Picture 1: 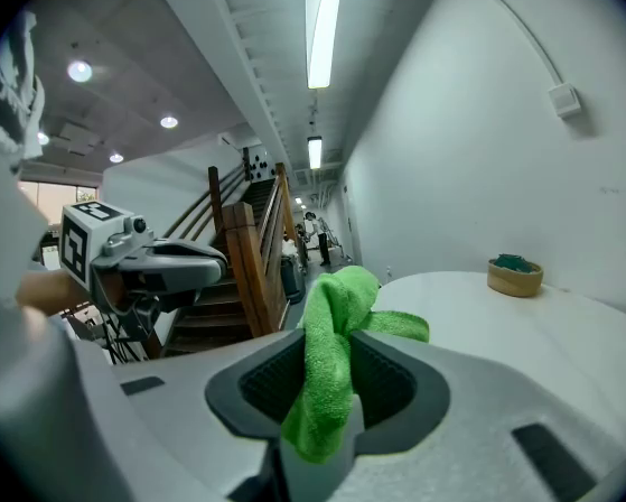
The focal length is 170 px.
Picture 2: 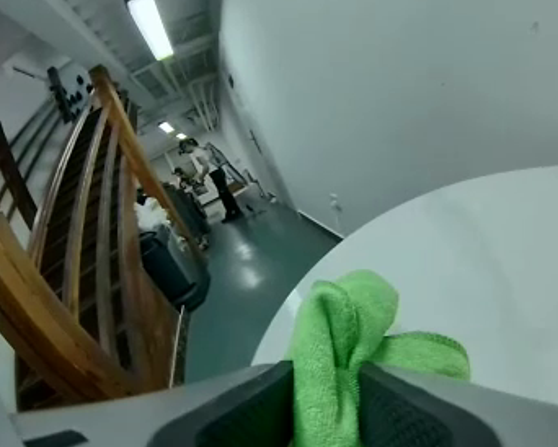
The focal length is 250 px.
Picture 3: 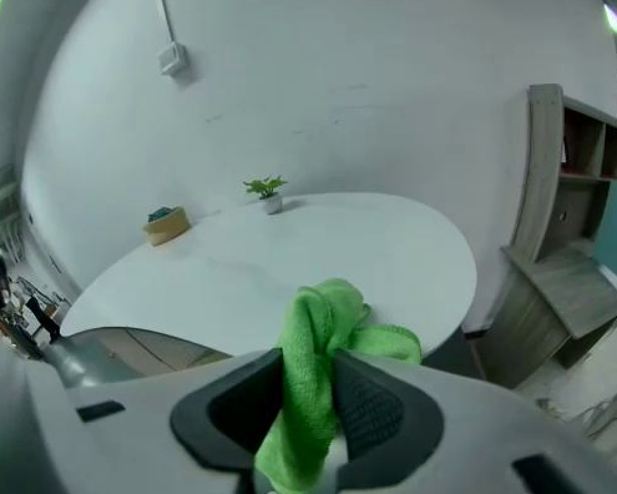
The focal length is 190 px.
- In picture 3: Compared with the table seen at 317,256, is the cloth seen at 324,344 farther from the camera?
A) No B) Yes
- A
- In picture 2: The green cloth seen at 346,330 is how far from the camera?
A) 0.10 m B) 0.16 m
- A
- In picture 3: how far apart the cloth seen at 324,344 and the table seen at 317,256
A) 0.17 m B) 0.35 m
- A
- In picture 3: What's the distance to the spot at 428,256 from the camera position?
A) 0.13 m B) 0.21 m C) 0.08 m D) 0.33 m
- B
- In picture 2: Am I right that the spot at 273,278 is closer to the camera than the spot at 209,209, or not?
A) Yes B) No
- A
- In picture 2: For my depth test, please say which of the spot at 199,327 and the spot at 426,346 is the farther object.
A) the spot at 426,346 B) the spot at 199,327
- B
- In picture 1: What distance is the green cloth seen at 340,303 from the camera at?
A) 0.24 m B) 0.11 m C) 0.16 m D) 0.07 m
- B
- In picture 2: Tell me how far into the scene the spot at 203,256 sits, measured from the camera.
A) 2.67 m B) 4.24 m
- A
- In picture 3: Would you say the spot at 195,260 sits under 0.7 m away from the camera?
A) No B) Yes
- B
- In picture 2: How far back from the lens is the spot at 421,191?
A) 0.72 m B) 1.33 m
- A
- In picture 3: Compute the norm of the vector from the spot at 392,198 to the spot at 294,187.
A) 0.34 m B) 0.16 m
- A
